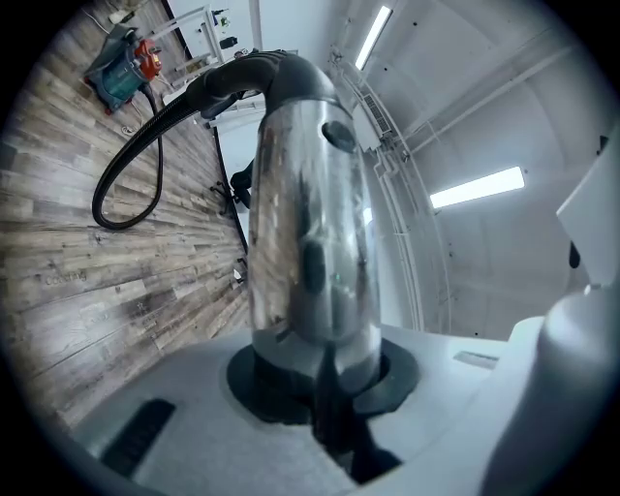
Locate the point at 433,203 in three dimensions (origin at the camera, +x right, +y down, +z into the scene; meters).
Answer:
(1.591, -0.572, 1.617)

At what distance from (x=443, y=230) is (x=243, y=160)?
4.133 meters

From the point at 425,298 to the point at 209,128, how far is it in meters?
5.822

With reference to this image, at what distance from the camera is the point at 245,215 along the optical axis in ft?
8.172

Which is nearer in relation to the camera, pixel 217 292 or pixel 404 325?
pixel 217 292

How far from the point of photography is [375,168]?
241.9 cm

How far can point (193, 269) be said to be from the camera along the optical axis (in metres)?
1.043

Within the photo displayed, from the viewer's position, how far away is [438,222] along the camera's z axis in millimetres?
2405

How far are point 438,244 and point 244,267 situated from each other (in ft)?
12.158

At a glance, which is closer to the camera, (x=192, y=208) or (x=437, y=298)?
(x=192, y=208)

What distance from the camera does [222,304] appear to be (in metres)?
1.279

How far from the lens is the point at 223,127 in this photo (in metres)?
2.272

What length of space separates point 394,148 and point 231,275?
342.1 cm

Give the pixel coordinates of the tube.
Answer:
[310,223]

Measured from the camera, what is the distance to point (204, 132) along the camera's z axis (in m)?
1.851

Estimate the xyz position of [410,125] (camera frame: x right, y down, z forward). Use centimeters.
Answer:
(160.0, -203.5, 178.0)

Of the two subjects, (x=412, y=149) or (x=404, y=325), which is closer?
(x=412, y=149)

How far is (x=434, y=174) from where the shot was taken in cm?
198.6
